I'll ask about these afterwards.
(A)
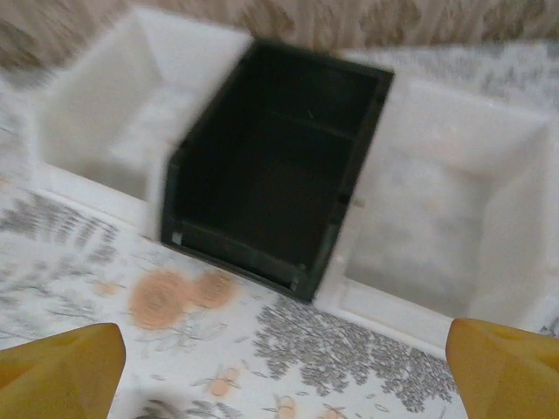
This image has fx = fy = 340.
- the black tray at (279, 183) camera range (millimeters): 301
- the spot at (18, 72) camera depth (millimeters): 377
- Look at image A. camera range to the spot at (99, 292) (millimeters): 260
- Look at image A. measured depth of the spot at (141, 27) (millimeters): 309
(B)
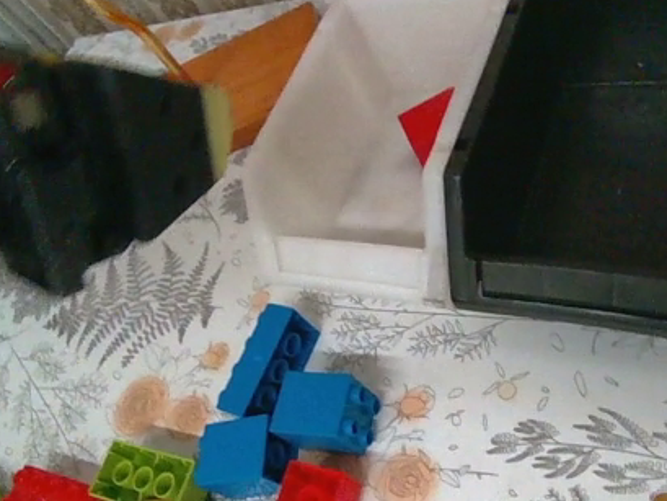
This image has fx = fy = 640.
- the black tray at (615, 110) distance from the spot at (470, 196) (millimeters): 131
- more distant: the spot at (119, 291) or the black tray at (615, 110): spot at (119, 291)
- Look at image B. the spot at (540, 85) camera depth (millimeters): 343
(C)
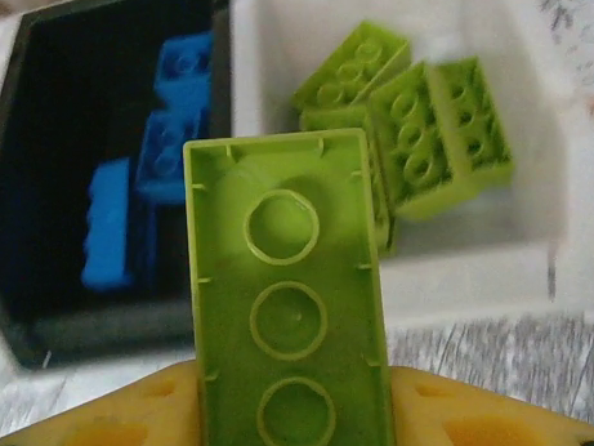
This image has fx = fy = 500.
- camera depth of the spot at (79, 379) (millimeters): 253
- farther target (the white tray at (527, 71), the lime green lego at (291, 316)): white tray
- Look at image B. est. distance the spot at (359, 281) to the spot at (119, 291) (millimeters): 220
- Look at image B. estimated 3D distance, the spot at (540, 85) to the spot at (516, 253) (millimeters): 94
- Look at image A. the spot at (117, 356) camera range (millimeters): 91
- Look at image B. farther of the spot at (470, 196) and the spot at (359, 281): spot at (359, 281)
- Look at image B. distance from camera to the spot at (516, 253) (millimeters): 330
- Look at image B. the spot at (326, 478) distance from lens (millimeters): 296
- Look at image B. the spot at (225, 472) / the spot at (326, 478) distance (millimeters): 51
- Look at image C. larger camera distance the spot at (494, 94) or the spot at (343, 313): spot at (494, 94)
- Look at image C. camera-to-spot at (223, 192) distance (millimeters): 88
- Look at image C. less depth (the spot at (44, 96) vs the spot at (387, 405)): spot at (387, 405)
